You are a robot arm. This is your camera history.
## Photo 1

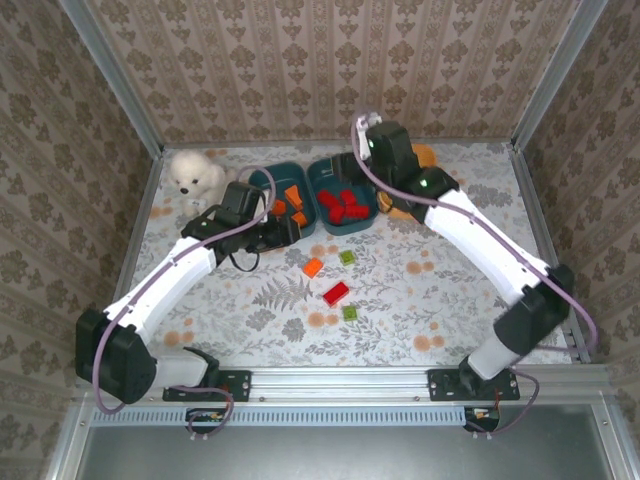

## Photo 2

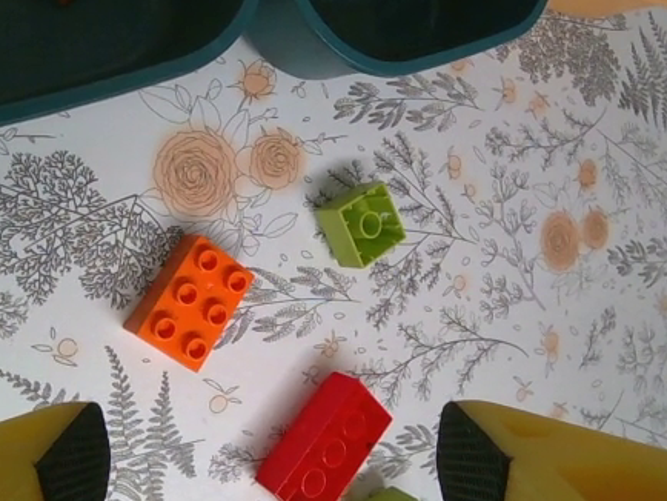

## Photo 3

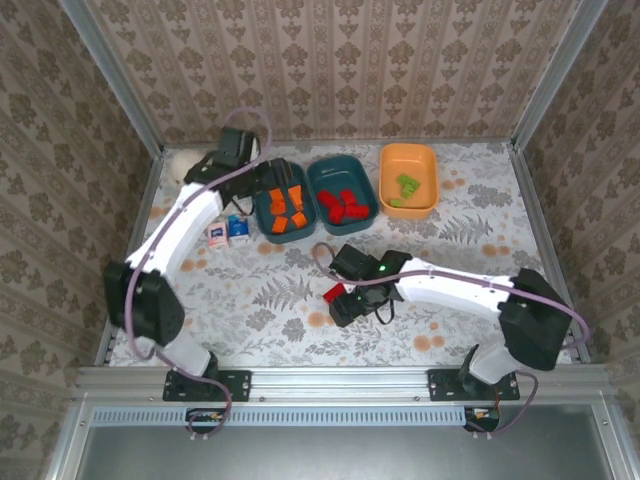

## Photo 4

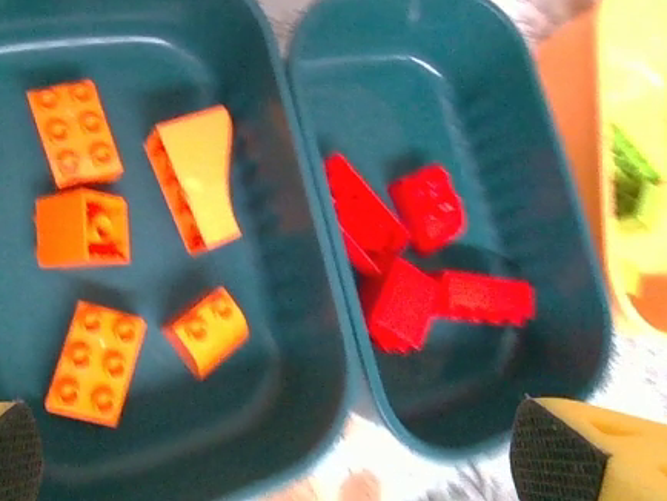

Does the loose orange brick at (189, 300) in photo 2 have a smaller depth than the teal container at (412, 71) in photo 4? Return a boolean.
true
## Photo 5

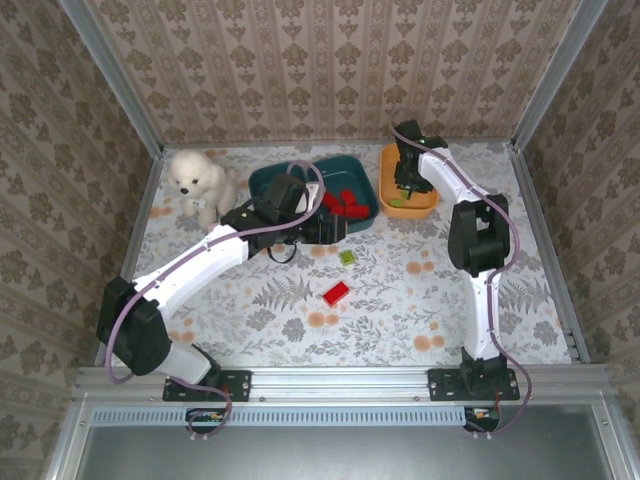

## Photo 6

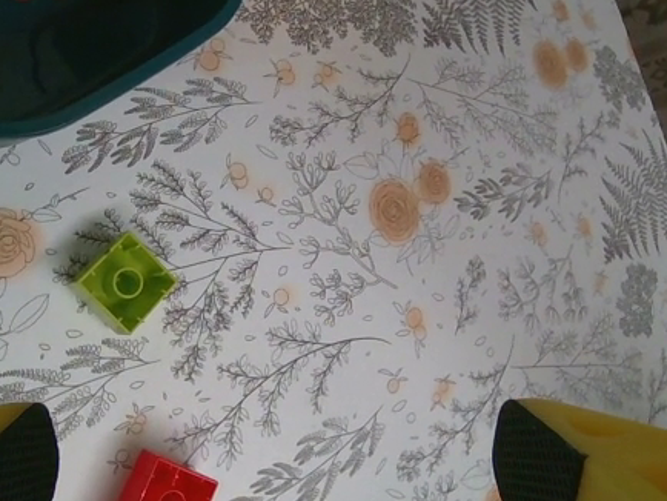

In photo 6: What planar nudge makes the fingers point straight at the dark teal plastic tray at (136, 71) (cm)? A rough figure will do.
5 cm left / 2 cm up
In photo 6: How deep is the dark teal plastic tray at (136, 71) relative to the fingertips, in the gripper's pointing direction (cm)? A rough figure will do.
~15 cm
